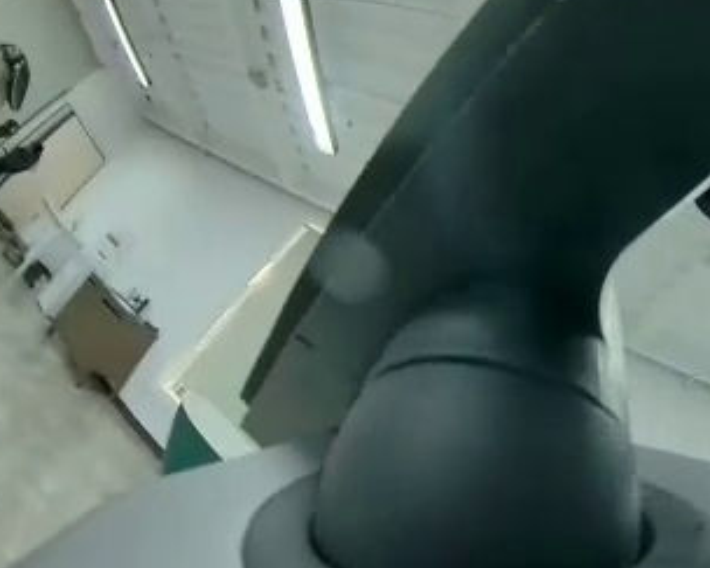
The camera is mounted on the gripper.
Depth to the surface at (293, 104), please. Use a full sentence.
The camera is separated from the surface at (293, 104) by 287.4 cm.
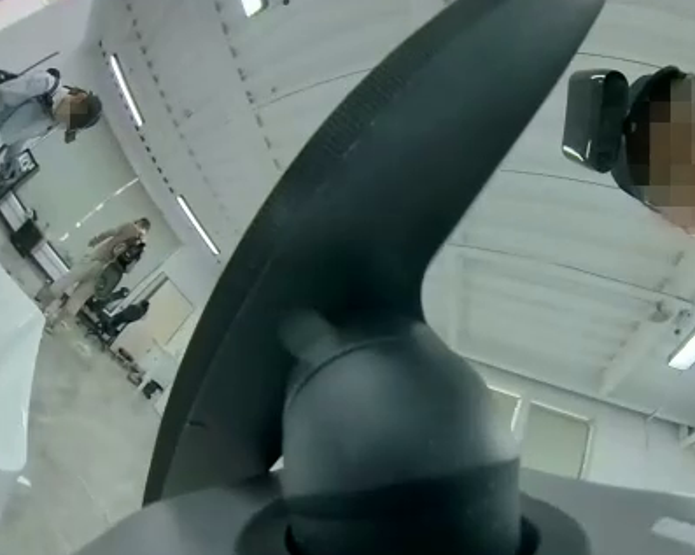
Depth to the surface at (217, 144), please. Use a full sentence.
The camera is separated from the surface at (217, 144) by 301.9 cm.
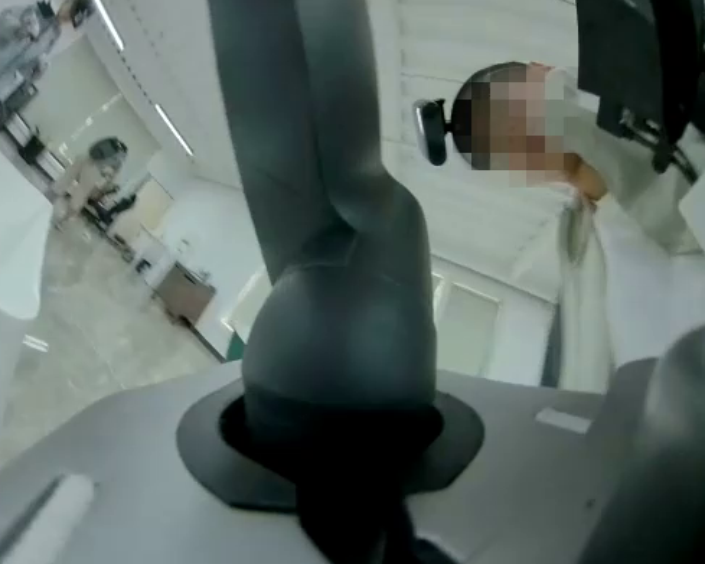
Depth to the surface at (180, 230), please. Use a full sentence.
The camera is separated from the surface at (180, 230) by 339.4 cm.
